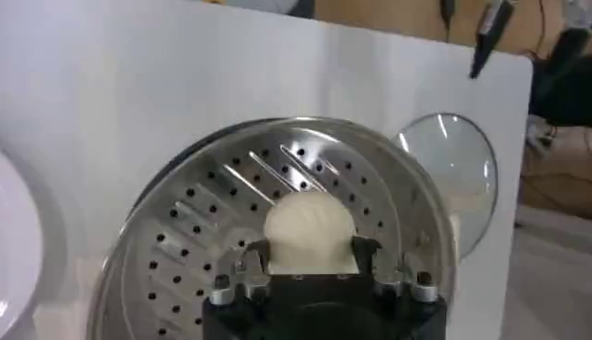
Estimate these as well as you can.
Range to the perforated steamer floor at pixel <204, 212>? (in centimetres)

26.6 cm.

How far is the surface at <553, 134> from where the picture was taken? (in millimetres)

I'd say 1707 mm.

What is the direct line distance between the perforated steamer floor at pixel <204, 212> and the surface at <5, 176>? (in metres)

About 0.230 m.

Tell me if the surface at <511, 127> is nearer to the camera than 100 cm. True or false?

true

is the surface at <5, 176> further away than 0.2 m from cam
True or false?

true

